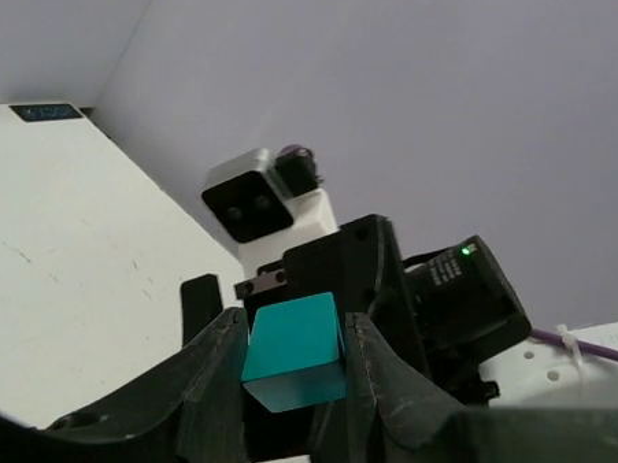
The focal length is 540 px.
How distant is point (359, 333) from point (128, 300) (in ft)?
1.701

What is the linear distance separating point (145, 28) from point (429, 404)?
2.818 ft

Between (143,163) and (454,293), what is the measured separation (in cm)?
69.3

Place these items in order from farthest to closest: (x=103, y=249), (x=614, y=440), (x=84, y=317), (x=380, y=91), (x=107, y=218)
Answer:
(x=380, y=91), (x=107, y=218), (x=103, y=249), (x=84, y=317), (x=614, y=440)

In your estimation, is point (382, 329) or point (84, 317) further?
point (84, 317)

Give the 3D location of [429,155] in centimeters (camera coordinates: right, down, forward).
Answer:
(16.1, -10.1, 72.4)

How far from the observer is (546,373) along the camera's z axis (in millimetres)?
344

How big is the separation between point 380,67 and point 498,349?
501 mm

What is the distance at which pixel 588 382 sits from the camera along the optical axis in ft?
1.110

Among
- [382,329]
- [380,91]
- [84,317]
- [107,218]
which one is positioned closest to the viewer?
[382,329]

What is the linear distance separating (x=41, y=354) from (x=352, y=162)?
18.28 inches

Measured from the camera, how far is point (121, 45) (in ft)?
2.742

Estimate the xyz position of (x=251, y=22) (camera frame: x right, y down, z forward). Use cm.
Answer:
(-8.0, -29.1, 76.7)

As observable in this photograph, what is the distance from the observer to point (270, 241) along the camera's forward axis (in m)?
0.302

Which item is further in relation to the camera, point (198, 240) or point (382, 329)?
point (198, 240)

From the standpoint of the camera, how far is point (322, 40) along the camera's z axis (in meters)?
0.739

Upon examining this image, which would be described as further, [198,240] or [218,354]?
[198,240]

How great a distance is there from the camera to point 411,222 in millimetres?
754

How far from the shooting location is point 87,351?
0.514m

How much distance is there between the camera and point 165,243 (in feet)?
2.346

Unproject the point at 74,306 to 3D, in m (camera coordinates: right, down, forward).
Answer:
(-0.238, 0.076, 0.545)

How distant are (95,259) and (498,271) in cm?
46.3

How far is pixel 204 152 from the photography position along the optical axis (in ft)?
2.762
